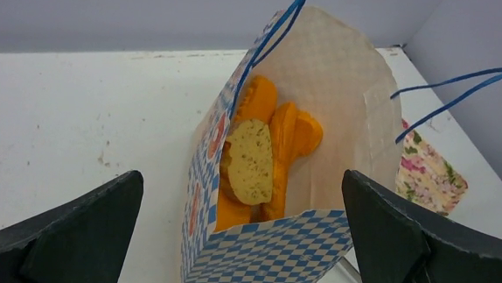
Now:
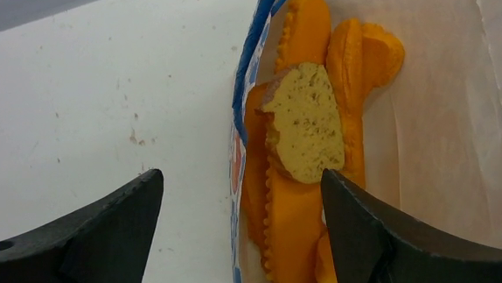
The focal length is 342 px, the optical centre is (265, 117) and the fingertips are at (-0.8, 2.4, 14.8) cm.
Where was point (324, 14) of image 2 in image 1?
[273, 94]
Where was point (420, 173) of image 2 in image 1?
[323, 214]
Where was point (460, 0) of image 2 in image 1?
[357, 101]
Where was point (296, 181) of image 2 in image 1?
[236, 197]
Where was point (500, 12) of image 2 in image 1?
[375, 107]
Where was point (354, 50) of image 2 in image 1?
[290, 121]
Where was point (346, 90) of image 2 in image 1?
[280, 147]
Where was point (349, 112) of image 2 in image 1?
[280, 163]
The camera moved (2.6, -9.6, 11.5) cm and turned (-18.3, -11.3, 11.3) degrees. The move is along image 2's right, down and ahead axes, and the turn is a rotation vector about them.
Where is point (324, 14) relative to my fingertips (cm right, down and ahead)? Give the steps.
Same point in image 1: (273, 94)
Lens distortion: small
Corrected for the turn = (273, 94) rotated by (18.3, 11.3, -11.3) degrees = (328, -32)
Shift in y = -32 - 14 = -46 px
Pixels from centre = -32 - 117 = -149 px
Depth = (focal length · move down - pixels from centre · move ahead) / shift = (342 · (-9.6) - (-149) · 11.5) / (-46) = (-3283.2 - (-1713.5)) / (-46) = -1569.7 / (-46) = 34.1 cm
Right of the camera = (x - centre x) · depth / focal length = (324 - 265) · 34.1 / 342 = 5.9 cm
Down from the camera = (y - centre y) · depth / focal length = (14 - 117) · 34.1 / 342 = -10.3 cm
Offset = (right, down, depth) - fingertips = (5.9, -10.3, 34.1) - (-0.8, 2.4, 14.8) = (6.7, -12.7, 19.3) cm
If I closed now, would that point be between the fingertips? no
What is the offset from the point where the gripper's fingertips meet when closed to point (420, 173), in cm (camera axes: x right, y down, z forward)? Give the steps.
Same point in image 1: (323, 214)
Lens distortion: small
Corrected for the turn = (323, 214) rotated by (18.3, 11.3, -11.3) degrees = (401, 85)
Shift in y = 85 - 173 = -88 px
Pixels from centre = 85 - 117 = -32 px
Depth = (focal length · move down - pixels from centre · move ahead) / shift = (342 · (-9.6) - (-32) · 11.5) / (-88) = (-3283.2 - (-368)) / (-88) = -2915.2 / (-88) = 33.1 cm
Right of the camera = (x - centre x) · depth / focal length = (420 - 265) · 33.1 / 342 = 15.0 cm
Down from the camera = (y - centre y) · depth / focal length = (173 - 117) · 33.1 / 342 = 5.4 cm
Offset = (right, down, depth) - fingertips = (15.0, 5.4, 33.1) - (-0.8, 2.4, 14.8) = (15.8, 3.0, 18.3) cm
If I closed now, would that point be between the fingertips? no
